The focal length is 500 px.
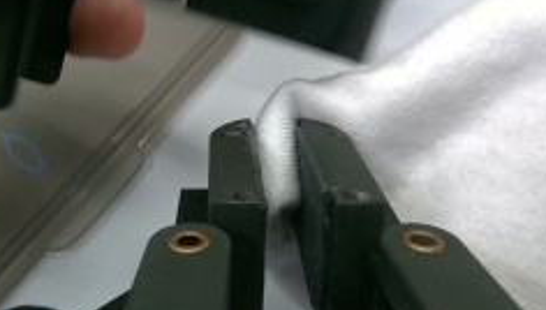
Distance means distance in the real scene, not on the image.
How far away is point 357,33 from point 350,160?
26 millimetres

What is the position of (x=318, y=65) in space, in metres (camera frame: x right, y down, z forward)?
(0.016, -0.032, 0.179)

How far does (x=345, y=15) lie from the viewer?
0.307 ft

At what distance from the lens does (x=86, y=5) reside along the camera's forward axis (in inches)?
4.00

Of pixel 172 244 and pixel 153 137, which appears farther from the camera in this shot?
pixel 153 137

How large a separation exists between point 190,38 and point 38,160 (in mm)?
75

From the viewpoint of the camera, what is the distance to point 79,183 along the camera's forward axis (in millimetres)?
160

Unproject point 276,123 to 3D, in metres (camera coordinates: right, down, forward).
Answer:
(0.000, -0.006, 0.104)

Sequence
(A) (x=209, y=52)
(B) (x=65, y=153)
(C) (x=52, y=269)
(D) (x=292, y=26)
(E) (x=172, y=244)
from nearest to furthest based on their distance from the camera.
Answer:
(E) (x=172, y=244) < (D) (x=292, y=26) < (C) (x=52, y=269) < (B) (x=65, y=153) < (A) (x=209, y=52)

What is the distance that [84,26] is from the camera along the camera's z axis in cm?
10.4

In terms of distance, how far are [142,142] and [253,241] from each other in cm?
10.3

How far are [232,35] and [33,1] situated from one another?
0.385 ft

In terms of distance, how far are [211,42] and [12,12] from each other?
0.384 ft

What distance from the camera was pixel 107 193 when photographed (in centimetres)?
15.8

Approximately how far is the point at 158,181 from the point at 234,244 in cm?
8.8

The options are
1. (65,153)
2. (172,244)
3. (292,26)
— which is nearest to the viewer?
(172,244)

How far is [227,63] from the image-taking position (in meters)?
0.190

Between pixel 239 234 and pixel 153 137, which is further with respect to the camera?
pixel 153 137

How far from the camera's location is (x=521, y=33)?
97mm

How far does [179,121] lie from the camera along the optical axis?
0.175 meters

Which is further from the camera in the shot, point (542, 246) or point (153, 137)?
point (153, 137)

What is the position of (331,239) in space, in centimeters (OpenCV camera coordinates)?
(0.8, 1.2, 7.6)

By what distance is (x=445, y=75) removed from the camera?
0.098 meters
